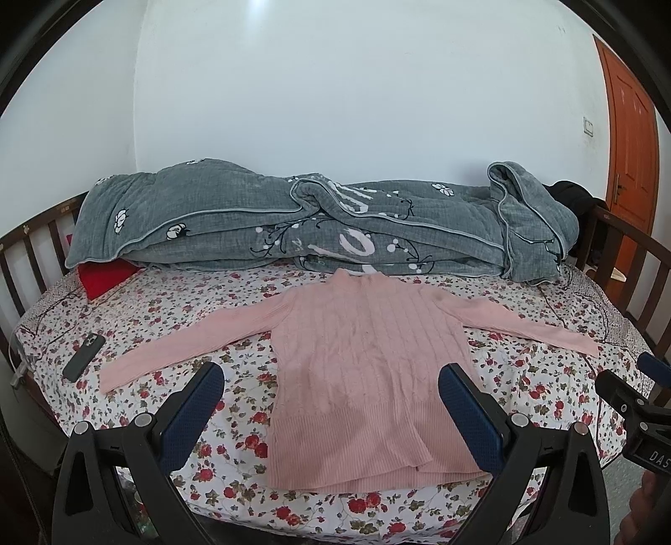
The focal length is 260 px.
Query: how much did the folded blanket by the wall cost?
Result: Can't tell its price from the photo.
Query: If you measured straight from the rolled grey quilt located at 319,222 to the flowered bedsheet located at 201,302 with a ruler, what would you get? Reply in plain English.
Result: Estimated: 14.5 inches.
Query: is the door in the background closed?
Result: Yes, the door looks shut.
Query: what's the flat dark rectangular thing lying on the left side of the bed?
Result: looks like a mobile phone
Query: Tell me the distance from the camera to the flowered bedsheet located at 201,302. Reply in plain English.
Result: The depth is 22.6 inches.
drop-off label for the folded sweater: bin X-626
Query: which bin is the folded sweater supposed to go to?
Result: It should go to bin X-626.
